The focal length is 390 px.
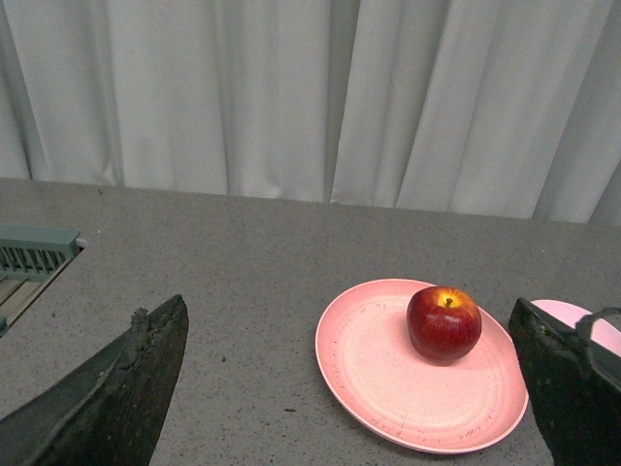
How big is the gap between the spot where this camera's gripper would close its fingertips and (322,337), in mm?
346

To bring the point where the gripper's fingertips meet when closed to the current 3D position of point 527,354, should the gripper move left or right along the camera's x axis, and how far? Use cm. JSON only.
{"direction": "right", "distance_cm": 4.1}

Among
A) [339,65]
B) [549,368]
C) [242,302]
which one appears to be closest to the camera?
[549,368]

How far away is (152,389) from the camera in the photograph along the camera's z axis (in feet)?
0.265

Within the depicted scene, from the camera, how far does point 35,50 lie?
0.618 meters

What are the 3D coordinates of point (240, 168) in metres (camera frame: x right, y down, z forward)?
(-0.131, -0.133, 0.729)

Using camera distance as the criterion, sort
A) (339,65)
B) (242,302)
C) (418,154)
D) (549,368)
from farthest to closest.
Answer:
(418,154) → (339,65) → (242,302) → (549,368)

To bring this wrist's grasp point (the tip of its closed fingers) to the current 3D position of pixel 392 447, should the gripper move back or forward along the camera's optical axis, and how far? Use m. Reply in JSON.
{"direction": "forward", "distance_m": 0.256}

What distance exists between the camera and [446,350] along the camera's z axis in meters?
0.402

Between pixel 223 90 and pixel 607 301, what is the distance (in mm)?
678

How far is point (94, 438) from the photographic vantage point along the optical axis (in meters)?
0.064

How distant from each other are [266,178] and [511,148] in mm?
441

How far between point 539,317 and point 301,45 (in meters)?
0.601

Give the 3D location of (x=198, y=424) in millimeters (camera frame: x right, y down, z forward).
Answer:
(-105, 175, 363)

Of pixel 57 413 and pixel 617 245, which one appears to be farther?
pixel 617 245

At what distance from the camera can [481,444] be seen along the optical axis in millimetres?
342

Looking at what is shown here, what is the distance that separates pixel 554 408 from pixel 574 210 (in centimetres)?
80.3

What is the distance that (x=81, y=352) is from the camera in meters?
0.425

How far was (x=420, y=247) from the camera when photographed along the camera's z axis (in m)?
0.638

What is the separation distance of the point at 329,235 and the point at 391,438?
0.366m

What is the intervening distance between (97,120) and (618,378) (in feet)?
2.659

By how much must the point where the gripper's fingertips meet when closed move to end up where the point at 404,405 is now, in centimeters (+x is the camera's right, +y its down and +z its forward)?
(8.5, 14.9, 28.6)

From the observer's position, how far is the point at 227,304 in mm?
500

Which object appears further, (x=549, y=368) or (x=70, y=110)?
(x=70, y=110)

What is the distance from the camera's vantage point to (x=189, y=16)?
0.585 meters

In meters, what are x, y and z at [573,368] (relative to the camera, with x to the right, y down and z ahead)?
(0.053, 0.026, 0.077)

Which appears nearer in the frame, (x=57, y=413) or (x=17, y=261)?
(x=57, y=413)
